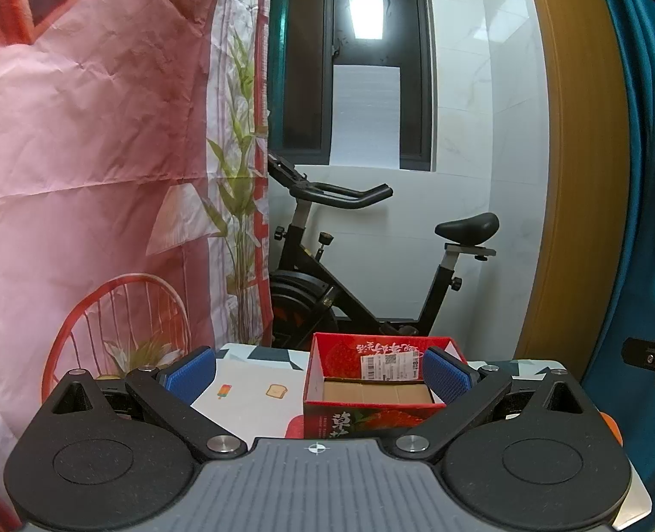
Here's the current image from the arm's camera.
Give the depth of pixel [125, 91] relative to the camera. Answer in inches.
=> Somewhere near 14 inches.
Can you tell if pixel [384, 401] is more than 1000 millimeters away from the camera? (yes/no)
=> no
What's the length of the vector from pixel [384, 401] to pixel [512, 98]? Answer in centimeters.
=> My estimate is 114 centimeters.
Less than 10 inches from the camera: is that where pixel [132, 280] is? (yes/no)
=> no
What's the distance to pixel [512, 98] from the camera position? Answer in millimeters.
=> Roughly 948 millimeters.
